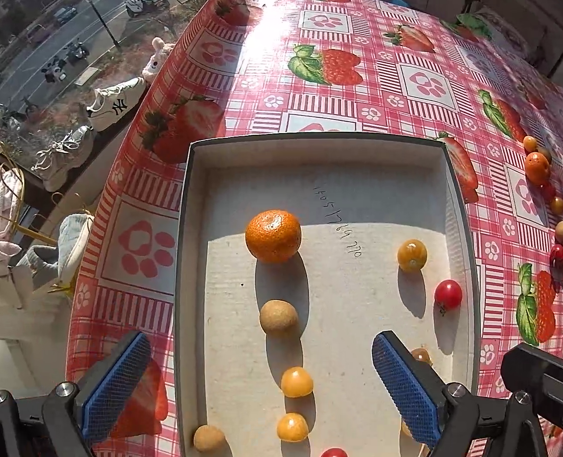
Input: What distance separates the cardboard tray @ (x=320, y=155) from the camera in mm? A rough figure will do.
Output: 211
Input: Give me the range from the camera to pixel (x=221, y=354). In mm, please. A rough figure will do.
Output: 176
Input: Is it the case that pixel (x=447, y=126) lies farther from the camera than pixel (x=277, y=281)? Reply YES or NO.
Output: YES
